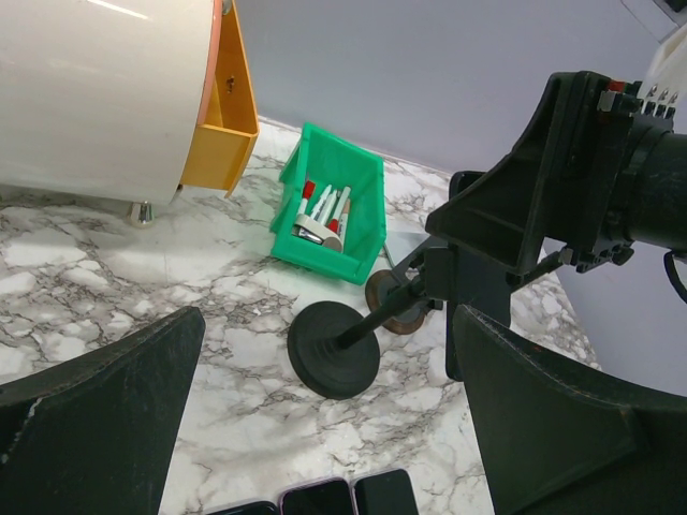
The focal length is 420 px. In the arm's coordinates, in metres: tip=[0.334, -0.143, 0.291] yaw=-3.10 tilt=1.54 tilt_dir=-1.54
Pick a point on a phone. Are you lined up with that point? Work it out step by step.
Phone: at (327, 498)
Going straight down, the gripper lands at: (166, 467)
Gap right in the picture ≈ 0.143 m
Gap up in the picture ≈ -0.011 m
Picture right, in the arm's axes = (cos(yaw), sin(yaw)) = (cos(-3.10), sin(-3.10)) = (-0.999, -0.042)
Picture up, in the arm's axes = (-sin(yaw), cos(yaw)) = (0.042, -0.999)
Move = gap right · picture right + gap up · picture up = 0.143 · (-0.999, -0.042) + (-0.011) · (0.042, -0.999) = (-0.143, 0.005) m
New position = tip + move = (0.334, -0.143) + (-0.143, 0.005) = (0.191, -0.138) m
Distance to move = √((-0.143)² + 0.005²) = 0.143 m
Lined up (within 0.02 m)? 0.143 ≥ 0.02, so no
